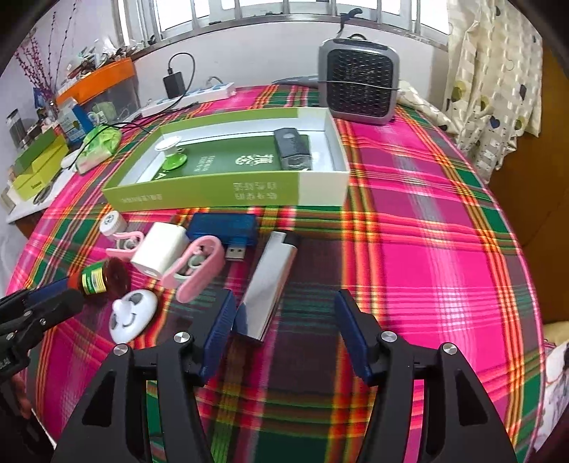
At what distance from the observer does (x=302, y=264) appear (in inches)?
5.70

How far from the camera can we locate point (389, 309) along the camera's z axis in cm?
12.0

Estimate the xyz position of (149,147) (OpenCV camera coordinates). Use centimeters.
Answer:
(-18.1, -12.4, 23.8)

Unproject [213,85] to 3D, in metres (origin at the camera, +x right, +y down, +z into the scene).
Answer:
(-0.174, -0.385, 0.431)

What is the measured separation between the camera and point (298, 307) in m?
0.127

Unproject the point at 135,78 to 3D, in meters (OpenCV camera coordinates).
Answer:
(-0.508, -0.552, 0.465)

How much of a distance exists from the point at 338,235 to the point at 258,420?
13.2cm

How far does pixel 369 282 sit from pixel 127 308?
0.509ft

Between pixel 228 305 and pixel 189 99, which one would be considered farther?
pixel 189 99

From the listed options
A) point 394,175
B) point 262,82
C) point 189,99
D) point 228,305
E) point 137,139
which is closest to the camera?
point 228,305

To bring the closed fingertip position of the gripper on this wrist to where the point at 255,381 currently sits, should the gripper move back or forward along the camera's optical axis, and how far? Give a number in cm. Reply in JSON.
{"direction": "back", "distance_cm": 2.9}

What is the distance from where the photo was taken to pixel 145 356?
63 millimetres

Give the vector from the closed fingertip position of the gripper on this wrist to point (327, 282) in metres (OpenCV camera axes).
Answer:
(0.027, -0.009, 0.006)

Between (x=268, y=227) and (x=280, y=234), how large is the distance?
21 mm

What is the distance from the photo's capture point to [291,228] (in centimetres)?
16.4

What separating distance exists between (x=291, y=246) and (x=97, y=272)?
14.5 cm

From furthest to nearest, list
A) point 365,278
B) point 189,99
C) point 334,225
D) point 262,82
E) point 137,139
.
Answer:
1. point 262,82
2. point 189,99
3. point 137,139
4. point 334,225
5. point 365,278

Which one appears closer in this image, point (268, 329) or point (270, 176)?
point (268, 329)

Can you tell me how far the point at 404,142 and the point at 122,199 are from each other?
0.350m

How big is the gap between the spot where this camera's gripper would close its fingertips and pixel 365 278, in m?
0.054

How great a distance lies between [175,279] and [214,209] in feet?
0.242

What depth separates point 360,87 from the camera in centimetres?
23.4

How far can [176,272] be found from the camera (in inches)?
5.16

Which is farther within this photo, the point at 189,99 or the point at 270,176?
the point at 189,99

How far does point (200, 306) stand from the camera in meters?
0.130

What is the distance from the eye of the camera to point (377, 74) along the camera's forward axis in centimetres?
21.1

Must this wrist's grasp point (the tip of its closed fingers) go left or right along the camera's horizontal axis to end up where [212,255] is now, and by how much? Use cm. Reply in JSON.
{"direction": "left", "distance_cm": 4.6}
